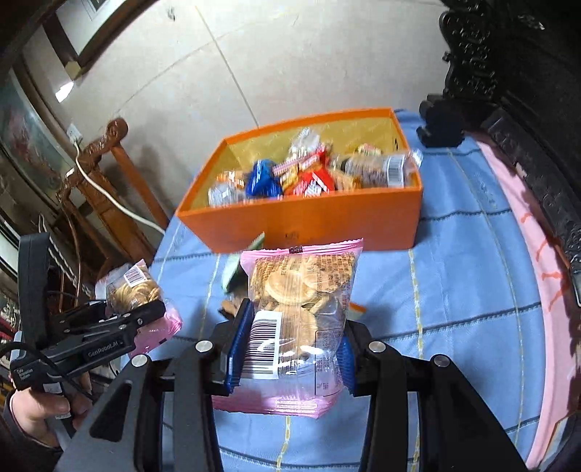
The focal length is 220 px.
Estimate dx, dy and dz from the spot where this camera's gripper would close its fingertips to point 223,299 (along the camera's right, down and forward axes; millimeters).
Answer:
(-110, 46, 210)

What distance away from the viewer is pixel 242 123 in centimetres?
48.5

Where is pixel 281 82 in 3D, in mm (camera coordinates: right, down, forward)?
(-22, -357, 391)

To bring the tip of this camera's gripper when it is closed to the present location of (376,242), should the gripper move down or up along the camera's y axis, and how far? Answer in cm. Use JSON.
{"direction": "up", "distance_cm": 4.4}

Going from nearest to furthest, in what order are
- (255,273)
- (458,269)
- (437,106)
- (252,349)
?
(252,349)
(255,273)
(458,269)
(437,106)

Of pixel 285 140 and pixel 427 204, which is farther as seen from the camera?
pixel 285 140

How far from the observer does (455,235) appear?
0.27 m

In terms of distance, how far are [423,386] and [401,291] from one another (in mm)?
219

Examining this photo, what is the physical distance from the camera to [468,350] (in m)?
0.18

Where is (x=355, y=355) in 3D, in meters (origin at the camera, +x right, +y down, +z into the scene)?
(0.023, 0.040, 0.073)

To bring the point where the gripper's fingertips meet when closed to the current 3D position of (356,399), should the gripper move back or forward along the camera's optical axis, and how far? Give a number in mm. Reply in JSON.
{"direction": "forward", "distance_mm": 77}

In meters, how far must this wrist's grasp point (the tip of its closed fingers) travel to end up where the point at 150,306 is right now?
0.14

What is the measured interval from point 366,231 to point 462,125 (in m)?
0.35

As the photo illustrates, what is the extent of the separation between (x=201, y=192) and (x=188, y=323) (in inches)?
8.84

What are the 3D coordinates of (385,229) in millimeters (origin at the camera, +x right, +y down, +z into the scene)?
(112, -22, 253)

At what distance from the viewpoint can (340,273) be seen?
10.8cm

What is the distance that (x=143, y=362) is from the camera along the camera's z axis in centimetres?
6.0

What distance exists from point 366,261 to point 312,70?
39.7 cm

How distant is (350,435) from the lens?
18.1 cm

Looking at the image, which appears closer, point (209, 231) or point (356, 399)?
point (356, 399)

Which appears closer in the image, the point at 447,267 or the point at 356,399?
the point at 356,399

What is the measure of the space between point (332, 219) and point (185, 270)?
1.002ft

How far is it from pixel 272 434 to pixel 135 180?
61.5 centimetres

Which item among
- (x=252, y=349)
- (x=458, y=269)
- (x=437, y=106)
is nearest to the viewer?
(x=252, y=349)

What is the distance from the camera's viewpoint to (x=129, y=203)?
2.553ft

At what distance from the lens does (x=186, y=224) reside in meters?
0.32

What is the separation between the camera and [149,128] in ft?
1.59
